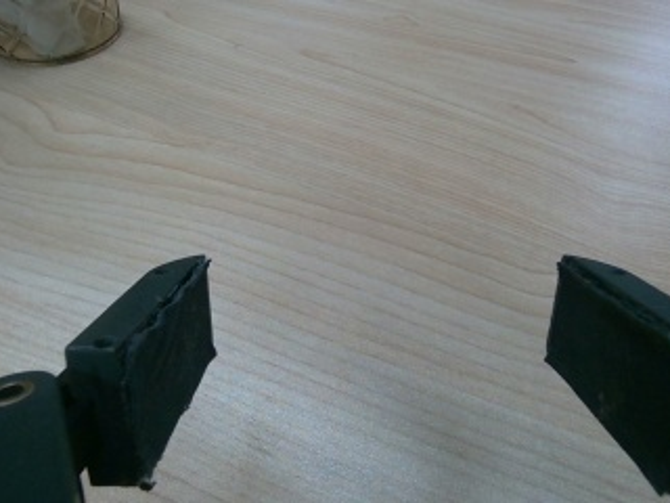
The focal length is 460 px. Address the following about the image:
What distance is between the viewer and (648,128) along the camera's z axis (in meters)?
0.218

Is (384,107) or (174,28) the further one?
(174,28)

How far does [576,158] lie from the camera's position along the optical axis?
204mm

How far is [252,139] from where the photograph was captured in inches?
8.10

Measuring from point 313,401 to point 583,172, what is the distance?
154 millimetres

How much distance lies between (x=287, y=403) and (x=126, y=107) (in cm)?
16.3

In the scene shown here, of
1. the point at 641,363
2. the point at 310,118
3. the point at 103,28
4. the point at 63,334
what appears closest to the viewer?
the point at 641,363

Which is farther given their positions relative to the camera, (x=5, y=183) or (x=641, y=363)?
(x=5, y=183)

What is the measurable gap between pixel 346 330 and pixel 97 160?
0.432 feet

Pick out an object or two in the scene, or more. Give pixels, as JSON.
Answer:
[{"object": "glass", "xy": [38, 28]}]

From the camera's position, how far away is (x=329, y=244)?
6.76 inches

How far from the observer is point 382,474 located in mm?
125

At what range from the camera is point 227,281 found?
0.161 m

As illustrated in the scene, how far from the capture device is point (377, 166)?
0.197 metres

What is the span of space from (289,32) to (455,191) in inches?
5.70

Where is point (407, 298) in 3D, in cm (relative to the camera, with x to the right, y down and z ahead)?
(2.5, 1.6, 15.9)

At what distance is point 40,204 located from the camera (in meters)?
0.180

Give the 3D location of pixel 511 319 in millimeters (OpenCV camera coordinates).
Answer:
(60, 23, 154)
